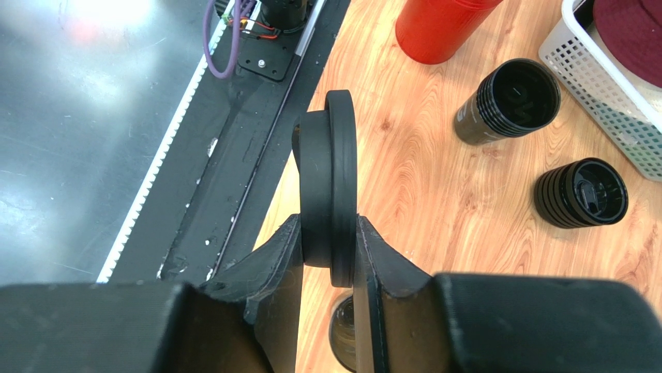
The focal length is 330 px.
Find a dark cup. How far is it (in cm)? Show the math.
Position in the image: (580, 192)
Endpoints: (577, 161), (583, 226)
Size in pixels = √((583 - 577)² + (226 - 161)²) = 65 px
Real size ≈ 8.6 cm
Distance from the camera = focal length · real size / size in pixels = 330 · 8.6 / 65 = 43.7 cm
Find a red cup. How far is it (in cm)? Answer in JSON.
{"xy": [437, 24], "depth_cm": 43.4}
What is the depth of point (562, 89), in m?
0.541
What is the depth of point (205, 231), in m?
0.444
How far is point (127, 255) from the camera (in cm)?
42.6
